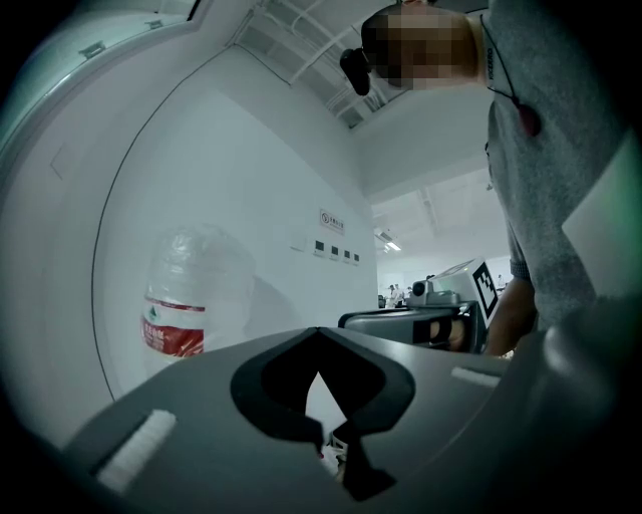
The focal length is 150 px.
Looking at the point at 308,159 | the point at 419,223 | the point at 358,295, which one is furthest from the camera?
the point at 419,223

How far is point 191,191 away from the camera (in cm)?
40.8

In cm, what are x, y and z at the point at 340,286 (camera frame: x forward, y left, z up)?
(93.4, -12.3, -19.7)

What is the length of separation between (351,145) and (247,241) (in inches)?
63.39

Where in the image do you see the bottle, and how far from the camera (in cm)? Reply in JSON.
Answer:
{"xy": [186, 301], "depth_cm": 21.6}

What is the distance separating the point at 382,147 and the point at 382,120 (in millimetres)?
477

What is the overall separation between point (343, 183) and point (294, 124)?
1.874ft

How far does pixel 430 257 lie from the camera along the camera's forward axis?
4650mm

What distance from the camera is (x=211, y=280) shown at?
0.841 feet

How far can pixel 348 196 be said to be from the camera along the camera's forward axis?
1177mm

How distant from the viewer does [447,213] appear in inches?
128.77

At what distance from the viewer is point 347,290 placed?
983mm

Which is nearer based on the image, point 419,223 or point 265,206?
point 265,206

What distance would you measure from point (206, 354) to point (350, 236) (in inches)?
43.22

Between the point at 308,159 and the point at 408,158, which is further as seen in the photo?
the point at 408,158

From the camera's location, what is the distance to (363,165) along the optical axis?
1565mm

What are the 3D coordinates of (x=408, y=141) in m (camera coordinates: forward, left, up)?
(1.261, -0.942, 1.229)

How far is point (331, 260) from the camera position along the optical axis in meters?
0.909
